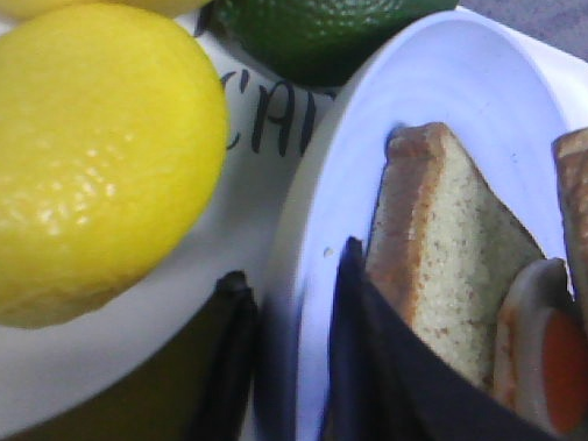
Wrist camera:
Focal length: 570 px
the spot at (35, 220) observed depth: 10.9 cm.
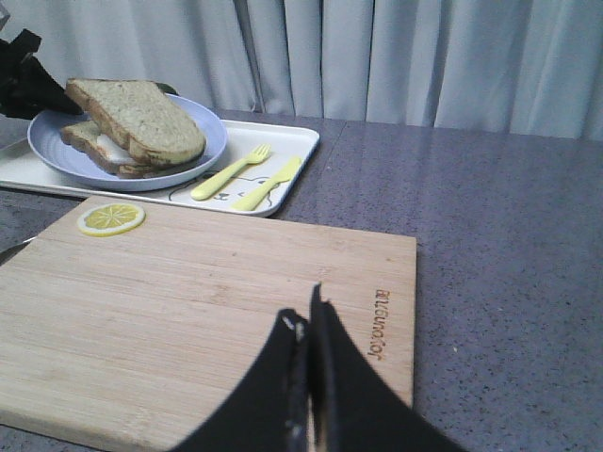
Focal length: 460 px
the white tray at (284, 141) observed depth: 66.7 cm.
